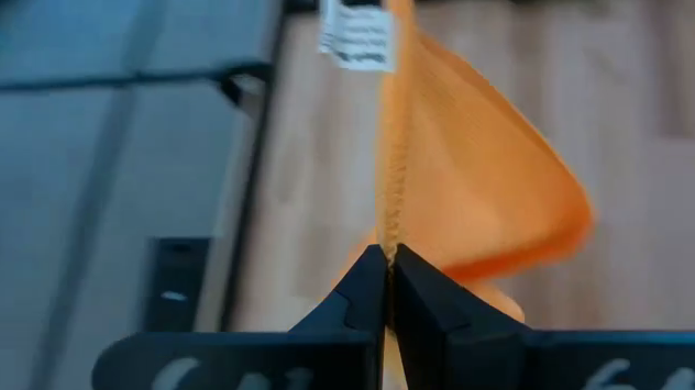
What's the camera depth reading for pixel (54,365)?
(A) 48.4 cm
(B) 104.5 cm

A

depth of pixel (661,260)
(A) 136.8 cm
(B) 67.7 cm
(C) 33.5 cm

C

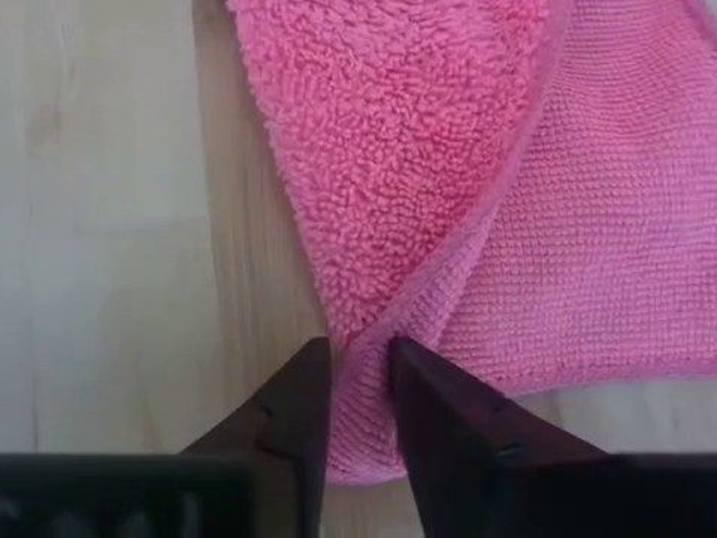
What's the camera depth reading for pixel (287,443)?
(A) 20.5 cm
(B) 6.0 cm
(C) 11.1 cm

B

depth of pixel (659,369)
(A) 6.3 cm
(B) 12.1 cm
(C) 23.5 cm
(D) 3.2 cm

B

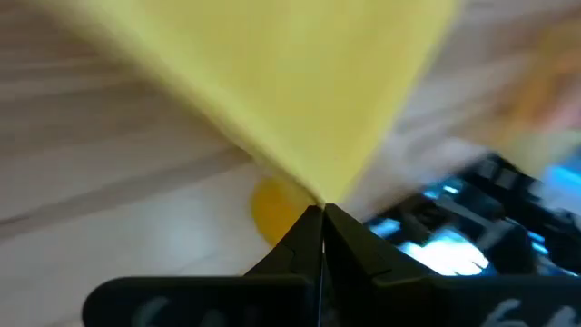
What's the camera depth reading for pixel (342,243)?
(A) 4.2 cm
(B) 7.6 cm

B

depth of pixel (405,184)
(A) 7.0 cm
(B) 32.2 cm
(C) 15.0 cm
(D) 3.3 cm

B

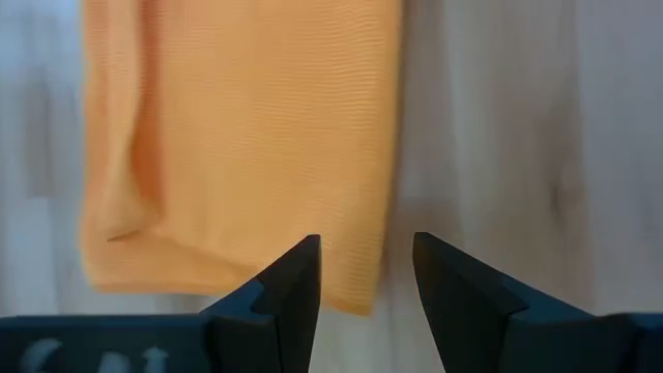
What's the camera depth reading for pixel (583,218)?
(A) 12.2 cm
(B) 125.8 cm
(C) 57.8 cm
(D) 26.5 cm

A

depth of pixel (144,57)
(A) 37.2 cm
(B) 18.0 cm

B

